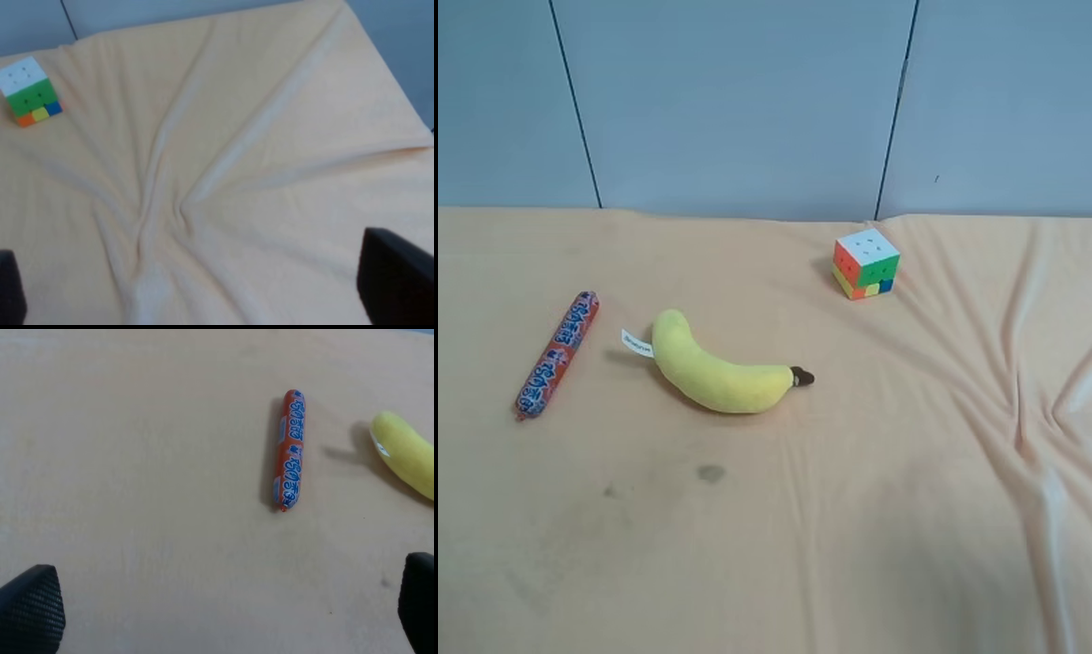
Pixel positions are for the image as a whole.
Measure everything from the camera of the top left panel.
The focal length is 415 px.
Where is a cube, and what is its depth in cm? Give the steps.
Position in the image: (30, 90)
Endpoints: (14, 63), (42, 120)
Span in pixels = √((42 - 14)² + (120 - 63)²) = 64 px
Physical span ≈ 7.6 cm
Depth = focal length · physical span / span in pixels = 415 · 7.6 / 64 = 49.3 cm
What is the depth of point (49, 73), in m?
0.59
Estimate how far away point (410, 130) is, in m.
0.48
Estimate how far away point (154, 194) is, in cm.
45.3
